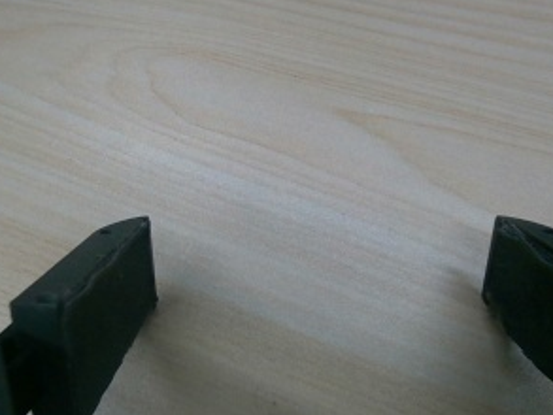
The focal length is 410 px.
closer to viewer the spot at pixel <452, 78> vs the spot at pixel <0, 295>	the spot at pixel <0, 295>
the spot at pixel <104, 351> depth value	67 millimeters
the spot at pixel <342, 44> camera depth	146 millimeters
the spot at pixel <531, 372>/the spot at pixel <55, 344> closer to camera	the spot at pixel <55, 344>
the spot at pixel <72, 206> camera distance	117 millimeters
